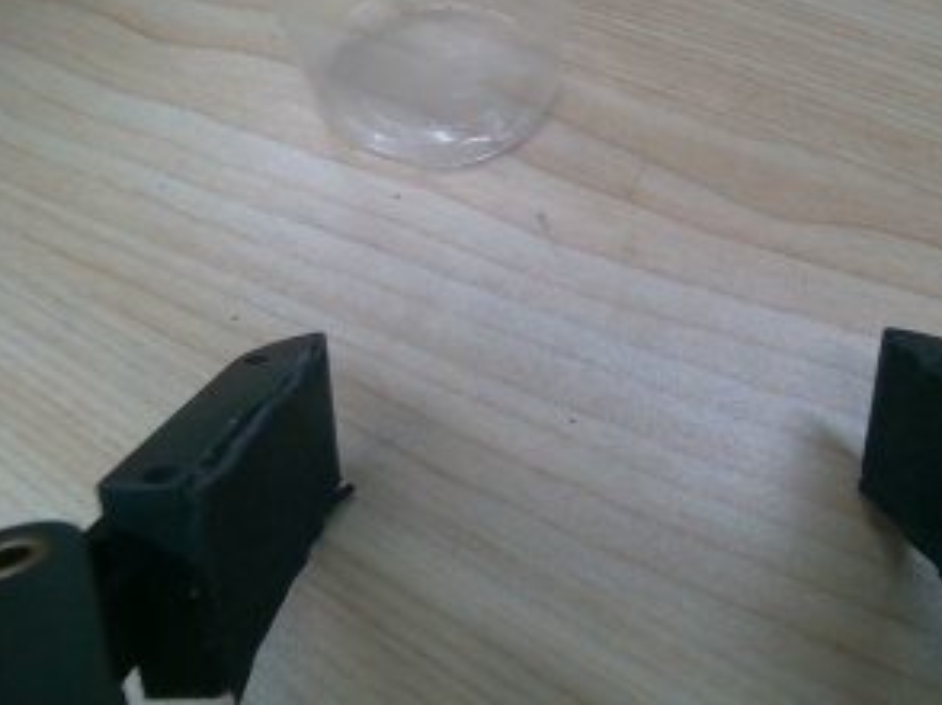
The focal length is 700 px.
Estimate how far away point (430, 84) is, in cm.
12.5
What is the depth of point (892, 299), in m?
0.116
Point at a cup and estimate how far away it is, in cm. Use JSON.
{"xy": [421, 17], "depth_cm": 11.6}
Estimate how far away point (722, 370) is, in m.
0.110
